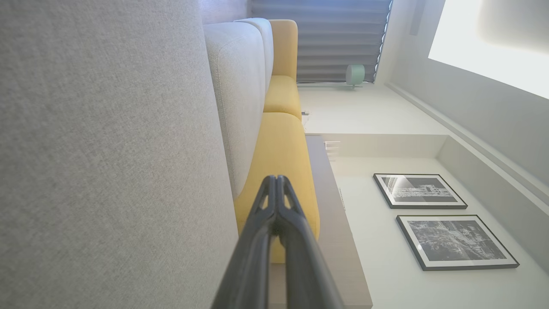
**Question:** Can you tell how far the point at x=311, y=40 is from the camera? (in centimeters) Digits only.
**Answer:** 330.6

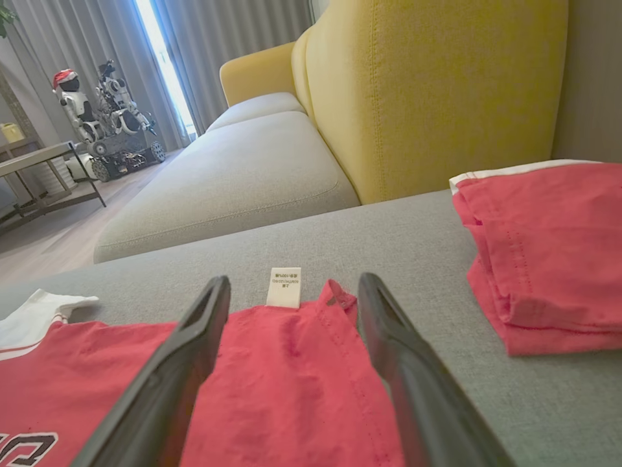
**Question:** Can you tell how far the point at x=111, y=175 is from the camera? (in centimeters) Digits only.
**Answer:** 298.9

